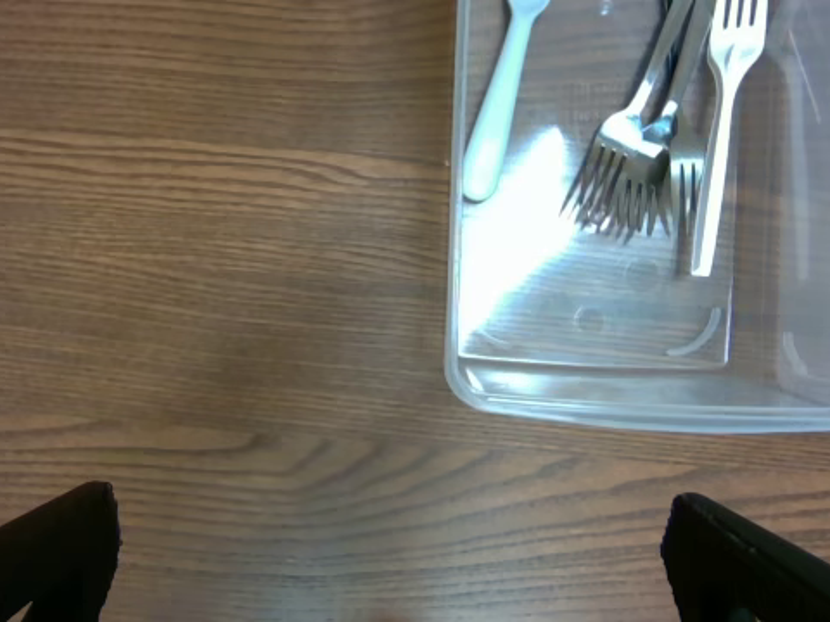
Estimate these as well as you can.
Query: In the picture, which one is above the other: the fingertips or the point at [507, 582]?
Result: the fingertips
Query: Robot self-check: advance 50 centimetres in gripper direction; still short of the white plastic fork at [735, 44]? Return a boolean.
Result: false
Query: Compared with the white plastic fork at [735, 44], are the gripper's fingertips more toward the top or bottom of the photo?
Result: bottom
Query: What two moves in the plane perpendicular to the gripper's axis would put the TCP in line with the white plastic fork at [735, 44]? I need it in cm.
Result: 18.8 centimetres to the right, 7.1 centimetres up
